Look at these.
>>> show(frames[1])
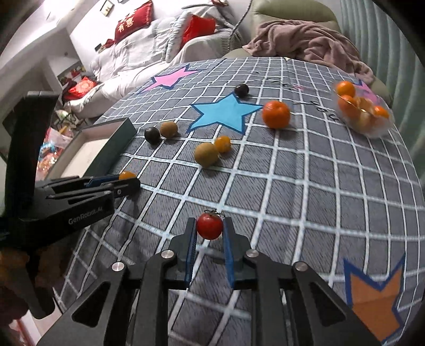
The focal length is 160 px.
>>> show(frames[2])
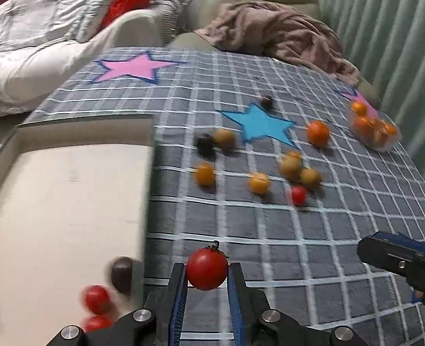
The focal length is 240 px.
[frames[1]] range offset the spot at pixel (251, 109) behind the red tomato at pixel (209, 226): 126 millimeters
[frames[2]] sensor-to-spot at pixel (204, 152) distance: 283 millimeters
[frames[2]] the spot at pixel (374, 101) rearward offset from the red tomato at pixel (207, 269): 779 millimeters
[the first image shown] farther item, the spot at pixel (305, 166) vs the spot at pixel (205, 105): The spot at pixel (205, 105)
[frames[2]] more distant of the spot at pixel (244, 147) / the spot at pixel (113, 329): The spot at pixel (244, 147)
